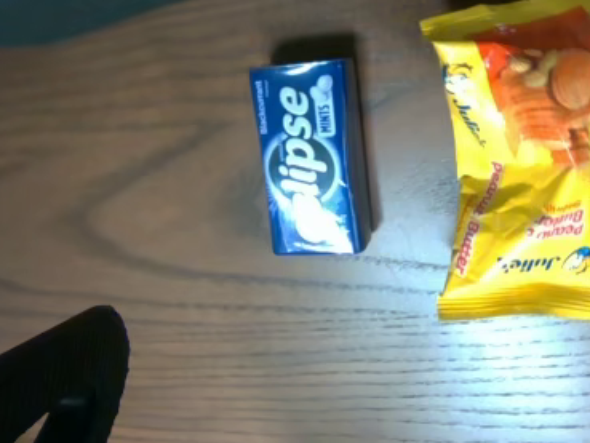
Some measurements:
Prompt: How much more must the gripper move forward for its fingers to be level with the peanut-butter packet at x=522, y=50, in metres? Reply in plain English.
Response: Along the tool axis, the peanut-butter packet at x=522, y=50 sits beyond the tool tip by 0.095 m.

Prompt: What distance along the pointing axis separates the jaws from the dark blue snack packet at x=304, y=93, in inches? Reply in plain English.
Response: In the pointing direction, the distance still to close between the jaws and the dark blue snack packet at x=304, y=93 is 4.6 in.

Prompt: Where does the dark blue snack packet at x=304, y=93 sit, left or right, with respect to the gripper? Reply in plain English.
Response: To bring the tool in line with the dark blue snack packet at x=304, y=93, nudge it left.

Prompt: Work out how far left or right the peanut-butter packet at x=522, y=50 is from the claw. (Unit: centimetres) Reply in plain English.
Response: In the left-right direction, the peanut-butter packet at x=522, y=50 is displaced from the claw by 4.8 cm to the right.

